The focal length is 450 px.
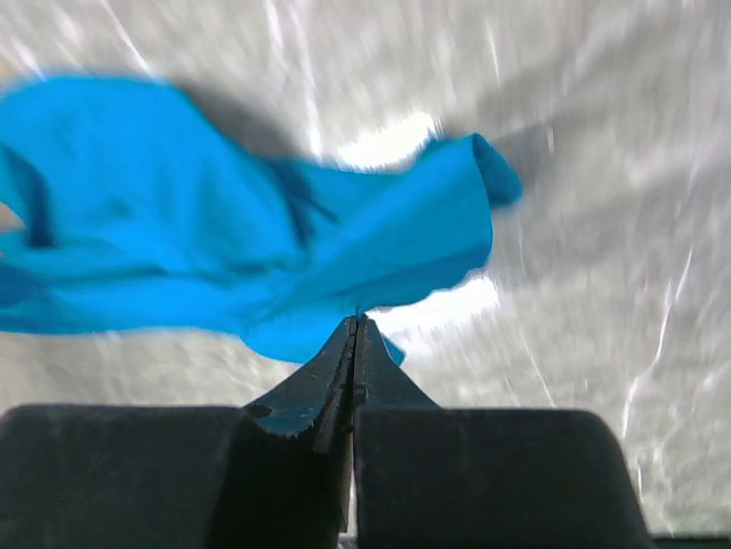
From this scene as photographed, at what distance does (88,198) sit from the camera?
16.23 inches

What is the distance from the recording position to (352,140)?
0.998 ft

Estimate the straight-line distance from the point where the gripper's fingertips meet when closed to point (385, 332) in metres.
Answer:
0.19

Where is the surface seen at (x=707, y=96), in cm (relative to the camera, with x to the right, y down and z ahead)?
(17.0, -8.9, 22.6)

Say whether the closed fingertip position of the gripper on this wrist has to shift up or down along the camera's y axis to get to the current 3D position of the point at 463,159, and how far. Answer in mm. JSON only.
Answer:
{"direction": "up", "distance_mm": 80}

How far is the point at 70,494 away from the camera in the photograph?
0.03 meters

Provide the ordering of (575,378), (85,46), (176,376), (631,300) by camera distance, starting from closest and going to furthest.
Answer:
1. (631,300)
2. (575,378)
3. (85,46)
4. (176,376)

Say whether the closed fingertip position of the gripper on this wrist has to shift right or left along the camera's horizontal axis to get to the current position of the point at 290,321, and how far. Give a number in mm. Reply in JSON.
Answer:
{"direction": "left", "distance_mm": 56}

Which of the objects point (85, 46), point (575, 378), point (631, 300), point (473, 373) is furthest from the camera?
point (85, 46)

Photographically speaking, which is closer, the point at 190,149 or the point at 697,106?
the point at 697,106

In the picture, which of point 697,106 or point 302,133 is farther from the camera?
point 302,133

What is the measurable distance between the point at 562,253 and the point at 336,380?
8.77 inches

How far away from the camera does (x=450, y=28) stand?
0.856 ft

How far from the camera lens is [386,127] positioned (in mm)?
293

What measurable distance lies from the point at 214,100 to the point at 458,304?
0.23m

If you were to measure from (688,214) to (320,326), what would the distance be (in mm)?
232

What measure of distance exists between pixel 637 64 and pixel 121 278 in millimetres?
417

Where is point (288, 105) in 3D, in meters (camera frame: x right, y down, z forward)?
(-0.060, -0.116, 0.314)

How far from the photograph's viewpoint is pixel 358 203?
0.31 metres

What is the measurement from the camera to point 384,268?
11.56 inches

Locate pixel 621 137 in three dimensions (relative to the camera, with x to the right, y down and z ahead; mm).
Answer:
(136, -74, 245)

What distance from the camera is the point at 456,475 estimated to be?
3.1cm

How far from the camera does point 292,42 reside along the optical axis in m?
0.30

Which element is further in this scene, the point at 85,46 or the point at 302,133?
the point at 85,46

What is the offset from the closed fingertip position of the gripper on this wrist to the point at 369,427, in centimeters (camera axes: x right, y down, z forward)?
(0.5, -0.7, -11.6)

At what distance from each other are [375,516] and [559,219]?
10.60 inches

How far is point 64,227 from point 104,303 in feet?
0.28
